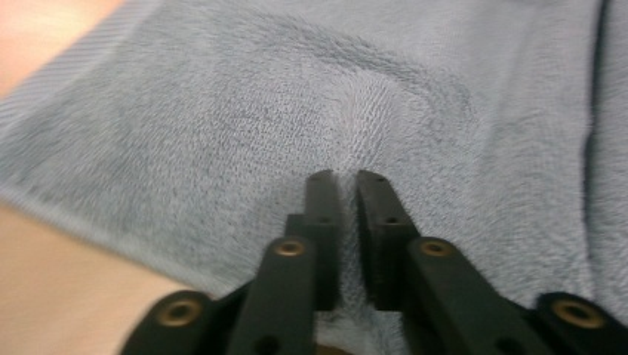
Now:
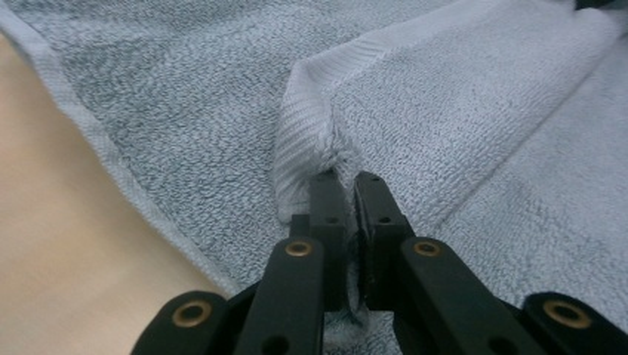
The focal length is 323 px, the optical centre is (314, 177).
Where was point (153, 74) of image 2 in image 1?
out of view
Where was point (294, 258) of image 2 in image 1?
on the gripper
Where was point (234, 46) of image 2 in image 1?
out of view
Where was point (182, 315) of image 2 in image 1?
on the gripper
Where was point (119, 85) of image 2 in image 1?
out of view
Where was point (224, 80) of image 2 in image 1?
out of view
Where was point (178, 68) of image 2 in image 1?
out of view
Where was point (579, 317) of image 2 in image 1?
on the gripper
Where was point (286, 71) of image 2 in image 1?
out of view
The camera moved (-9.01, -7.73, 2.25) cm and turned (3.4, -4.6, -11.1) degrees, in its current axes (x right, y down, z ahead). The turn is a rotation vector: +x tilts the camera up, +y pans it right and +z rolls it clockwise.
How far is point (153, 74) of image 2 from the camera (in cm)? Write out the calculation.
Same point in image 1: out of view, so can't triangulate
Estimated depth ≈ 12.5 cm
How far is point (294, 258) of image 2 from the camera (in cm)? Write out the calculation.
Same point in image 1: it moves with the camera, so can't triangulate
Estimated depth ≈ 6.7 cm
